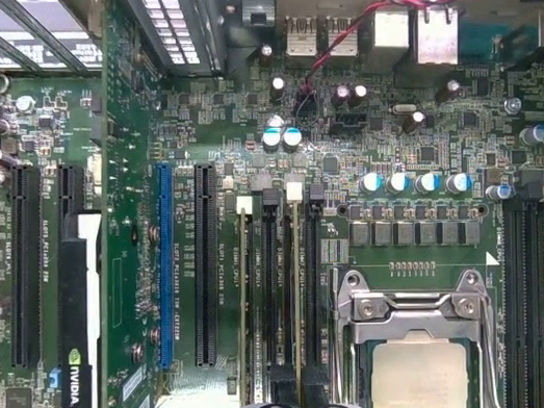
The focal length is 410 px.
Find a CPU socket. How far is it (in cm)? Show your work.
Pixel: (419, 376)
Edge pixels: (331, 355), (493, 356)
Size in the image = √((493 − 331)² + (356 − 355)²) = 162 px
Actual size ≈ 7.5 cm
Distance = focal length × actual size ÷ size in the image = 410 × 7.5 ÷ 162 = 19.0 cm
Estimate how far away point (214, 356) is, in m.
0.185
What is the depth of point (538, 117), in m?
0.195
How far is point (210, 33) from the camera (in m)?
0.155
